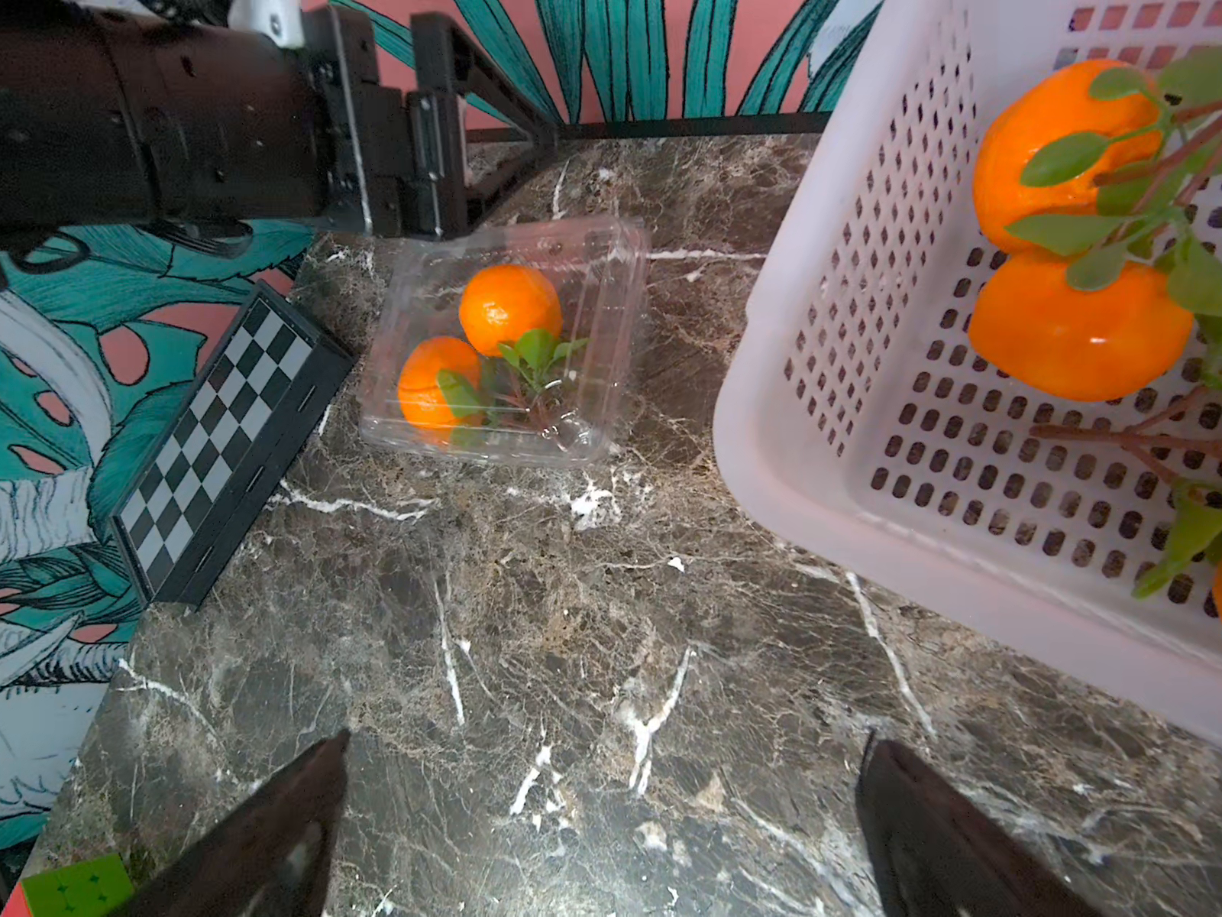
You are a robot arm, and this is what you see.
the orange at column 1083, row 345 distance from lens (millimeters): 175
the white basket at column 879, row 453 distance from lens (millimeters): 242
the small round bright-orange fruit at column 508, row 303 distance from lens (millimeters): 295
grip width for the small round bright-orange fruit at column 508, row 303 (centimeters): 5.8
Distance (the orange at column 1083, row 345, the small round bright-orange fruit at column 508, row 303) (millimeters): 253
